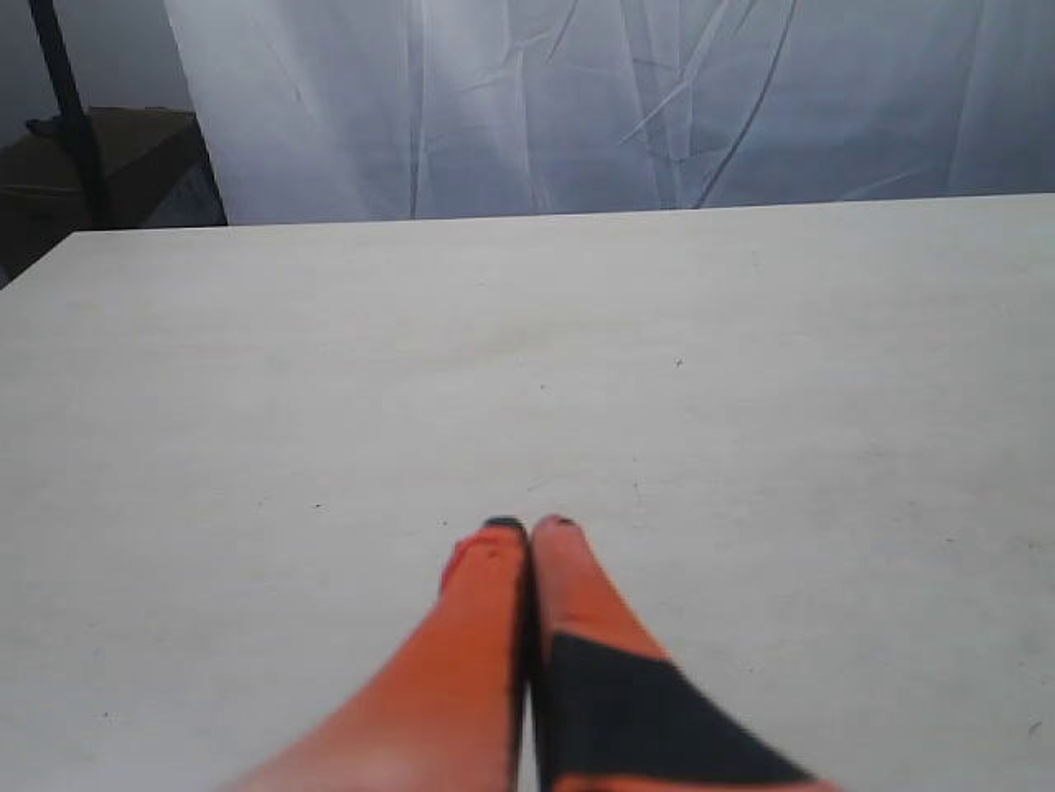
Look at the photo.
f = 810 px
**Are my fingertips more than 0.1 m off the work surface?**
Yes.

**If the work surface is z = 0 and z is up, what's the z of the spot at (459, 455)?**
Roughly 0.000 m.

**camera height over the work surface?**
Roughly 0.269 m.

